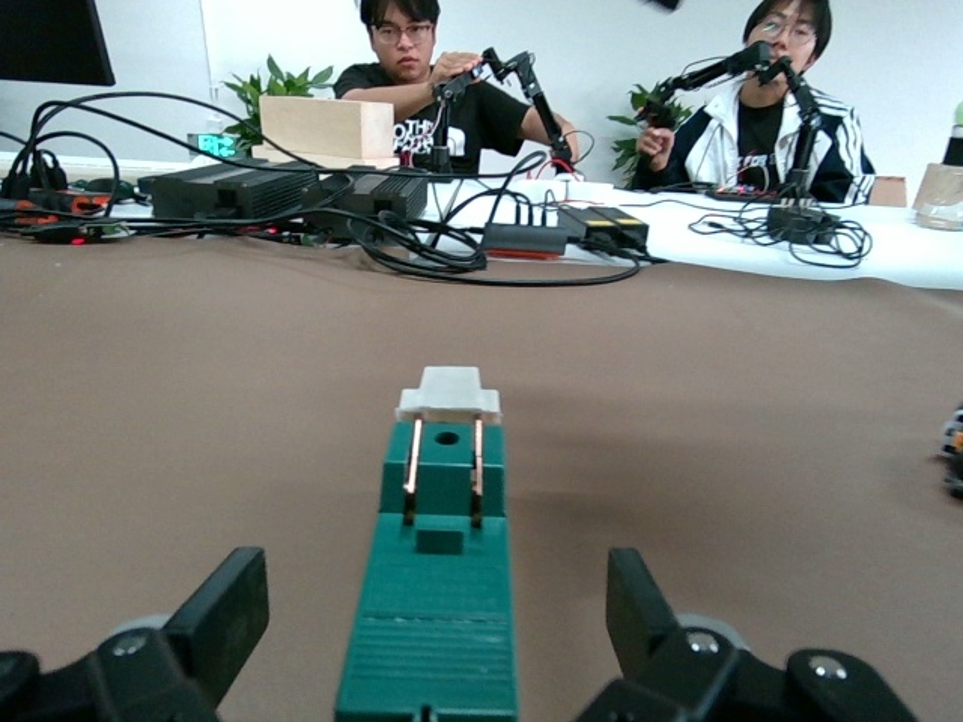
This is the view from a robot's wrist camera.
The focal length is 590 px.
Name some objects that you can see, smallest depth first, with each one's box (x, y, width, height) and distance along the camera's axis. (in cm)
1. black power supply: [301, 168, 128, 73]; 65.2 cm
2. black power supply: [150, 159, 167, 61]; 67.6 cm
3. wooden box: [253, 95, 144, 72]; 107.1 cm

